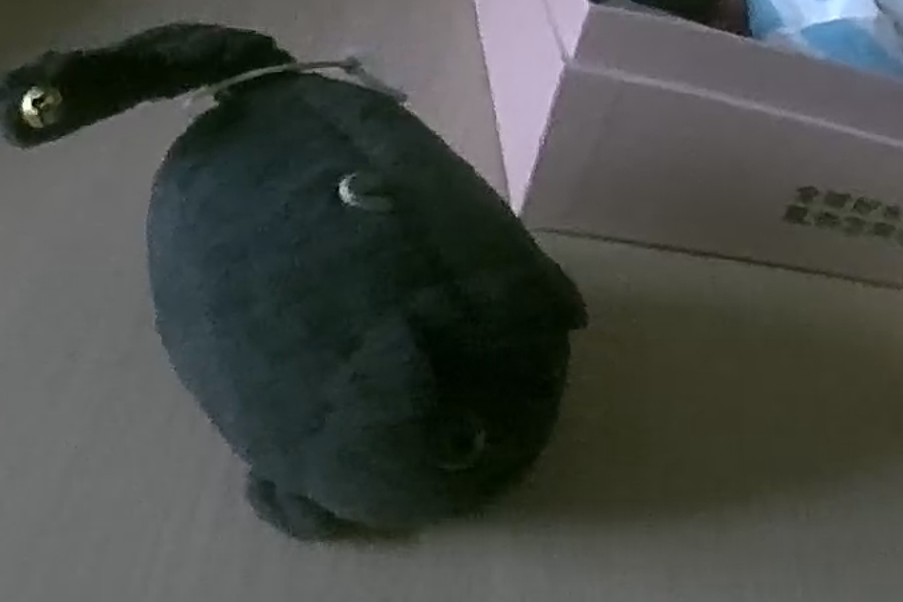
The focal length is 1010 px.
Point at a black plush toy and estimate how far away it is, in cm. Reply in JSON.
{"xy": [354, 321], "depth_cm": 15.7}
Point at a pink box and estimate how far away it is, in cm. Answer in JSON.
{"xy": [806, 175], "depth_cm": 25.5}
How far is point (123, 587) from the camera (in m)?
0.18
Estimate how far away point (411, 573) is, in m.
0.20
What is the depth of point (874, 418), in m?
0.25
